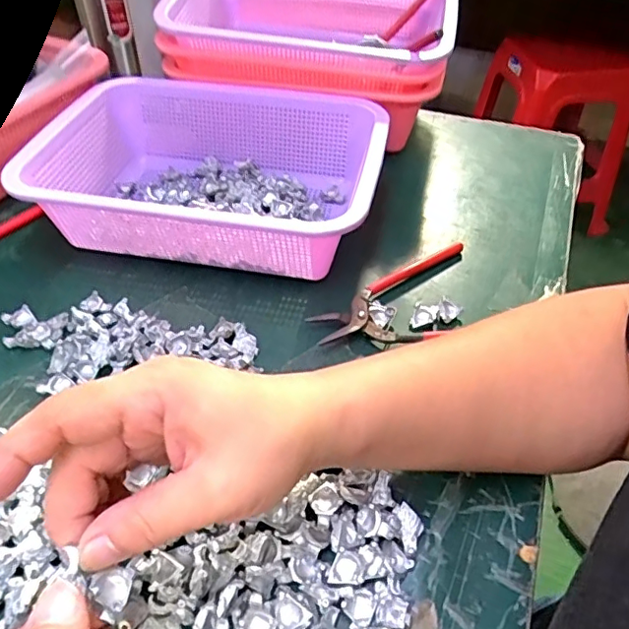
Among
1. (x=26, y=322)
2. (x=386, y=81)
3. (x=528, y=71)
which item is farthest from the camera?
(x=528, y=71)

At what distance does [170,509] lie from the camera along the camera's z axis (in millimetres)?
201

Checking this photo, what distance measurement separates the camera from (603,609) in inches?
7.75

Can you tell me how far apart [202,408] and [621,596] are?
162mm

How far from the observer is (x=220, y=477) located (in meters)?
0.20

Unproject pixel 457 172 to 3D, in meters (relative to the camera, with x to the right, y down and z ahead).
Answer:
(0.135, -0.134, 0.529)

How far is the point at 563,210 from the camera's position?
0.49 meters

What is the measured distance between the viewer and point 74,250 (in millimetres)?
446

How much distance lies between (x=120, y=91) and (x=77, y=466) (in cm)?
39.0

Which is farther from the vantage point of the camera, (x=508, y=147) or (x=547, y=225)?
(x=508, y=147)

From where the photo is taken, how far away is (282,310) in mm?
408

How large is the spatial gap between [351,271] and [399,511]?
20.6cm

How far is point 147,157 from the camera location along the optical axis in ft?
1.73

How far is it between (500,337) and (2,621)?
274 mm

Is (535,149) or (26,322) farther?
(535,149)

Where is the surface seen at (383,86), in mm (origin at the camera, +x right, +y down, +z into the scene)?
(59, -196, 481)

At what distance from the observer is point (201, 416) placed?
206 millimetres

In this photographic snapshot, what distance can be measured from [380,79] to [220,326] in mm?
255

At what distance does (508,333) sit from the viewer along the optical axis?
293 millimetres

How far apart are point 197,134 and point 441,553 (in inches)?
16.02

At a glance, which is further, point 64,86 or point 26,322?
point 64,86

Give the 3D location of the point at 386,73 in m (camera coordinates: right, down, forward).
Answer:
(0.060, -0.202, 0.469)

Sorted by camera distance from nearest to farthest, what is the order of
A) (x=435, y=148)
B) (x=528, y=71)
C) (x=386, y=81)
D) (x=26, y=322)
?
(x=26, y=322) < (x=386, y=81) < (x=435, y=148) < (x=528, y=71)
